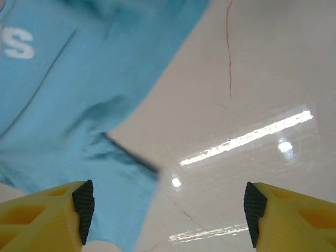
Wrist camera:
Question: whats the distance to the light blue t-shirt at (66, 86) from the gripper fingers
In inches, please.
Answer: 7.0 inches

